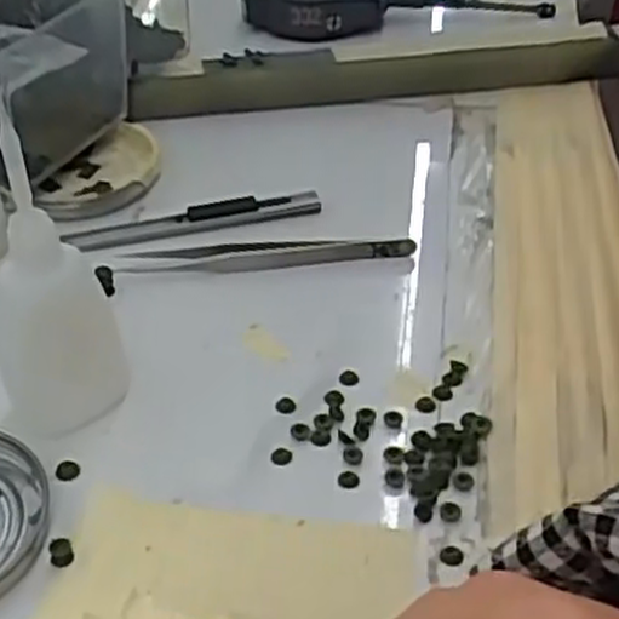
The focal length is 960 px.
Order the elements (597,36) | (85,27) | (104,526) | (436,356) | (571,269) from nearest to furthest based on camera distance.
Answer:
1. (104,526)
2. (436,356)
3. (571,269)
4. (85,27)
5. (597,36)

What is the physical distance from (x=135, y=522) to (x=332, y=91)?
295 mm

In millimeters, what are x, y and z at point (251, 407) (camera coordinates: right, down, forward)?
(-22, 36, 354)

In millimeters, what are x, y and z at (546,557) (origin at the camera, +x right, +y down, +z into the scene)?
(60, 63, 243)

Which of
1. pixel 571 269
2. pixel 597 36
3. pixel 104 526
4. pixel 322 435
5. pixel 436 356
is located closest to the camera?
pixel 104 526

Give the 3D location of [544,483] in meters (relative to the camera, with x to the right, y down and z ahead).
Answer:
(0.078, 0.059, 0.324)

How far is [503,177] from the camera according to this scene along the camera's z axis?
463 millimetres

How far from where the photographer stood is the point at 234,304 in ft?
1.310

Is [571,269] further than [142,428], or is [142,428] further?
[571,269]

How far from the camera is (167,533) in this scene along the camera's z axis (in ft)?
1.012

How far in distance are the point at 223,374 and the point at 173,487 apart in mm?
57

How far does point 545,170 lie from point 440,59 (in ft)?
0.316

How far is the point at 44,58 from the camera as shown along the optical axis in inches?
18.83

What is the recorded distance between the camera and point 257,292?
0.405 metres

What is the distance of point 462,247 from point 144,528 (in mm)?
199

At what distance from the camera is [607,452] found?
0.335 meters

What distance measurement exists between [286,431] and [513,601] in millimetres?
166

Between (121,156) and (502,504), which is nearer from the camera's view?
(502,504)

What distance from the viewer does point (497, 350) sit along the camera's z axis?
374 mm

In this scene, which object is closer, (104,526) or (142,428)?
(104,526)

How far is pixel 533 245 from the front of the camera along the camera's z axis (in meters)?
0.431

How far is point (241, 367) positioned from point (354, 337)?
50mm

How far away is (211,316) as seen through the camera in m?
0.392
